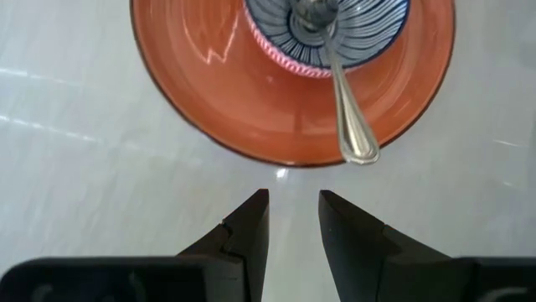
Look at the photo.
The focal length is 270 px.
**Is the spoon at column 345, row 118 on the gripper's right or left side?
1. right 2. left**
1

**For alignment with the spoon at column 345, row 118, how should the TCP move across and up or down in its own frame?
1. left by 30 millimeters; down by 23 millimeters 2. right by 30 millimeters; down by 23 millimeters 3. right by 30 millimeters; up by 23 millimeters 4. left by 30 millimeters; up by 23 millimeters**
3

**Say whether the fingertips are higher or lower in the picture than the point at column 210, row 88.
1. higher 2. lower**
2

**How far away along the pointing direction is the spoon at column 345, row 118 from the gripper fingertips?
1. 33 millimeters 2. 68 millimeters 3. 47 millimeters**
3

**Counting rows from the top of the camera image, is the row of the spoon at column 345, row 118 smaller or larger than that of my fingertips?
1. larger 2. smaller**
2

